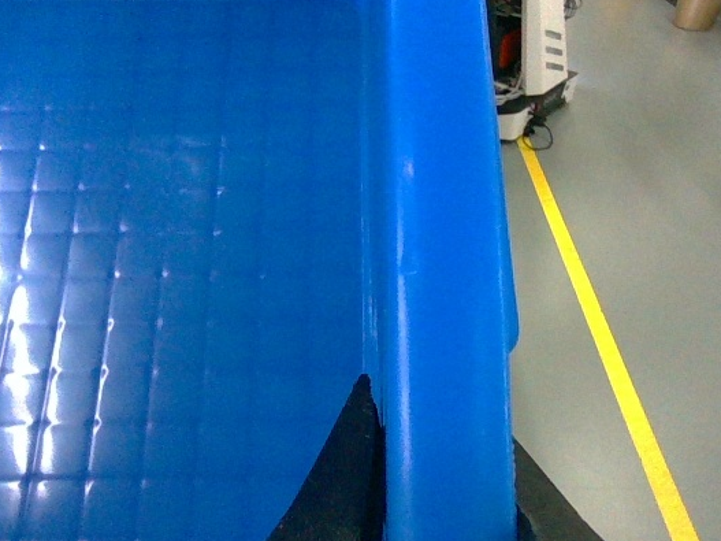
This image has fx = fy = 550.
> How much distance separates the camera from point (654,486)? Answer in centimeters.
About 110.1 cm from the camera.
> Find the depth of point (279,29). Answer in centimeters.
Approximately 27.0 cm.
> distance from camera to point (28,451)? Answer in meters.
The camera is 0.218 m from point (28,451).
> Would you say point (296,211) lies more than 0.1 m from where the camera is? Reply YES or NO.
YES
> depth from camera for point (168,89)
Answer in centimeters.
Close to 26.3 cm.
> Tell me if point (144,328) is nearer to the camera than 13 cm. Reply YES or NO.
NO
